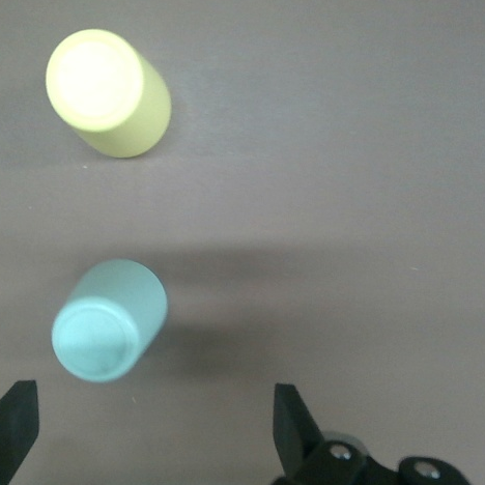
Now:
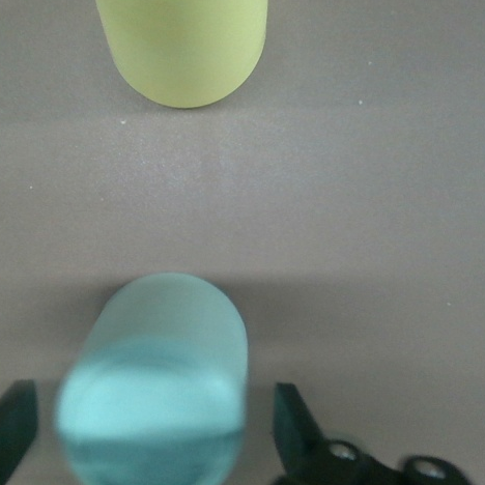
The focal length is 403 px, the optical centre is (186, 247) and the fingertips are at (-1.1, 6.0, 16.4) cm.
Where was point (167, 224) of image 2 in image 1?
[115, 228]
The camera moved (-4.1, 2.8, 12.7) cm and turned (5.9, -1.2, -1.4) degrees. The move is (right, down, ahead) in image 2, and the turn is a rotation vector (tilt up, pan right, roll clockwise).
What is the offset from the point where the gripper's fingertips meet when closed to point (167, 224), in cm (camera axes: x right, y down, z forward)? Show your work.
In image 1: (115, 228)
Lens distortion: small
With the camera's turn undone = (115, 228) rotated by (-5.9, 1.2, 1.4) degrees = (124, 268)
Disparity in y = 268 − 224 = 44 px
Pixels from centre = 268 − 247 = 21 px
Depth = (focal length × move down − pixels from centre × move ahead) ÷ disparity = (403 × 2.8 − 21 × 12.7) ÷ 44 = (1128.4 − 266.7) ÷ 44 = 861.7 ÷ 44 = 19.6 cm
Right of the camera = (x − centre x) × depth ÷ focal length = (167 − 186) × 19.6 ÷ 403 = -0.9 cm
Down from the camera = (y − centre y) × depth ÷ focal length = (224 − 247) × 19.6 ÷ 403 = -1.1 cm
From the fingertips = (right, down, depth) − fingertips = (-0.9, -1.1, 19.6) − (-1.1, 6.0, 16.4) = (0.2, -7.1, 3.2) cm
Is that point where the fingertips would close? no
